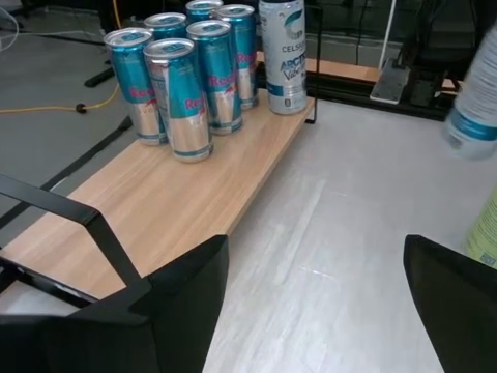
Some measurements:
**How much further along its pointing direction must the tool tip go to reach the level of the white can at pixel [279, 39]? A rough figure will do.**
Approx. 36 centimetres

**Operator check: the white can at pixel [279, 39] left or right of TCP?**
Left

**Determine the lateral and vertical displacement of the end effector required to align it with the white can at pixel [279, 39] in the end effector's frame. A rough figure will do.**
2 centimetres to the left and 9 centimetres up

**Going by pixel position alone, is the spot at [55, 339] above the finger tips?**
No

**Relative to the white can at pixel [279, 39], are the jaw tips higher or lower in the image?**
Lower

